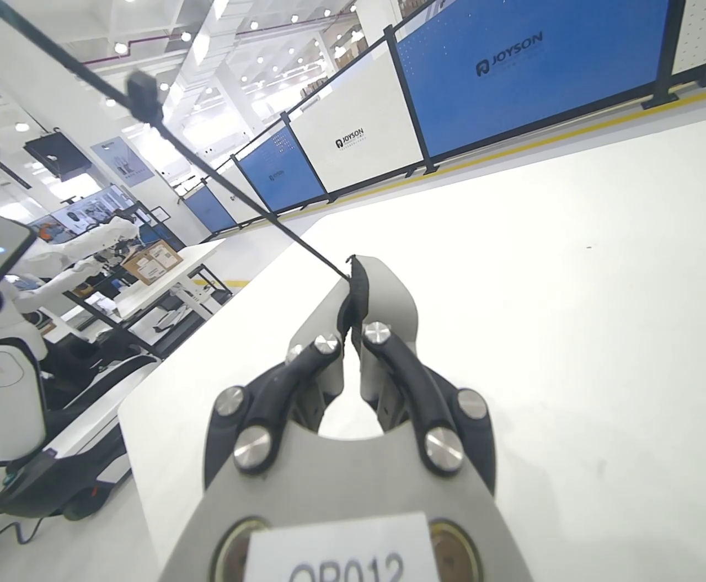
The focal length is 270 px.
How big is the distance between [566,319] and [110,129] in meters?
5.57

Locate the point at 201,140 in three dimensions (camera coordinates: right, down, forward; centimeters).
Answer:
(-346.6, -308.1, 545.9)

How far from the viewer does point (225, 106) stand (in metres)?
5.37

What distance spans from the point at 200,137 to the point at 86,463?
628.1cm

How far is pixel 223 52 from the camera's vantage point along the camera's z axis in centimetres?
462.5

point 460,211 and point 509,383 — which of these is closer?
point 509,383

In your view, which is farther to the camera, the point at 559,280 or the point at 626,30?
the point at 626,30

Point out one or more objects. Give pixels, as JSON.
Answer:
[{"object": "thin black plastic zip tie", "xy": [144, 96]}]

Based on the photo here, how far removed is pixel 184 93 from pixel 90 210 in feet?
10.12

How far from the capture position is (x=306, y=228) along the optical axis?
2.87 meters

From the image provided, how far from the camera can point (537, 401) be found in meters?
0.16

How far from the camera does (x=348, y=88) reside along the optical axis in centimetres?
223.7

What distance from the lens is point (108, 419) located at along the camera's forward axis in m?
1.18

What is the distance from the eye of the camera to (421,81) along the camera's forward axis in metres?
1.97

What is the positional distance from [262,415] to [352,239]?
1.427 ft

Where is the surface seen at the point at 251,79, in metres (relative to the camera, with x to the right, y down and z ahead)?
(-2.215, -4.157, 5.119)

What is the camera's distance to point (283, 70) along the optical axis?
5.26 m

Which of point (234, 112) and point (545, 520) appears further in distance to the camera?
point (234, 112)
